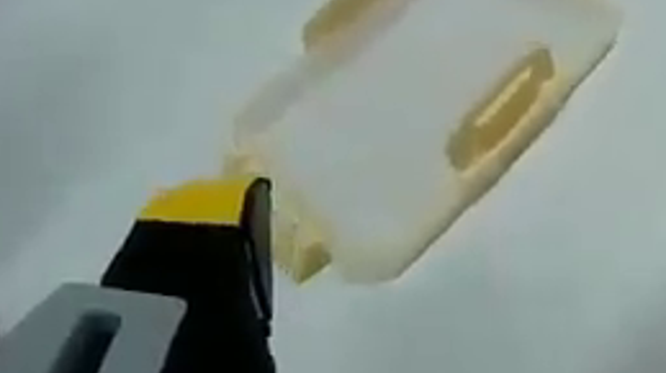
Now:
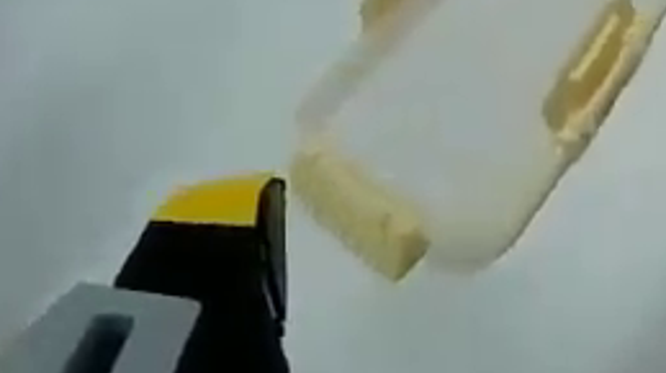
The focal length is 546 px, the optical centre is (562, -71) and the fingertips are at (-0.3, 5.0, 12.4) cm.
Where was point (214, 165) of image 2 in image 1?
[170, 164]
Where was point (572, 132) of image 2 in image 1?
[475, 173]
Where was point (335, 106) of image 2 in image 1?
[272, 116]
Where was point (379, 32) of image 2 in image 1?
[325, 50]
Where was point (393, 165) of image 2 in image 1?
[308, 180]
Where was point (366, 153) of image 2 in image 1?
[289, 163]
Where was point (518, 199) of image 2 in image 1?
[417, 228]
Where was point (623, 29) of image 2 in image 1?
[538, 83]
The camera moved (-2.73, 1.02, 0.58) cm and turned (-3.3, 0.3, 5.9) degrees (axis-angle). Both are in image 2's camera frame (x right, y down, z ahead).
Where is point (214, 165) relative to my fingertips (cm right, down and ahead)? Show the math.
Match in image 1: (170, 164)
Lens distortion: too large to triangulate
Estimated depth ~ 19.4 cm
Right of the camera ~ -15.8 cm
Down from the camera ~ 10.8 cm
Offset = (right, down, depth) - fingertips = (-15.8, 10.8, 19.4) - (-0.3, 5.0, 12.4) = (-15.5, 5.8, 7.0) cm
Is that point where the fingertips would close? no
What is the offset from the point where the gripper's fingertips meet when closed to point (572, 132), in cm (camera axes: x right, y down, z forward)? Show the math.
Match in image 1: (475, 173)
Lens distortion: large, but it has little effect on this depth
Without the rotation = (475, 173) rotated by (3.3, -0.3, -5.9) degrees = (498, 144)
Disparity in x = 498 - 572 = -74 px
Pixels from centre = 498 - 562 = -64 px
Depth = (focal length * move right - pixels from centre * move ahead) / disparity = (546 * (-2.73) - (-64) * 0.58) / (-74) = (-1490.58 - (-37.12)) / (-74) = -1453.46 / (-74) = 19.6 cm
Right of the camera ~ 0.4 cm
Down from the camera ~ 7.7 cm
Offset = (right, down, depth) - fingertips = (0.4, 7.7, 19.6) - (-0.3, 5.0, 12.4) = (0.7, 2.7, 7.2) cm
Is that point where the fingertips would close? no
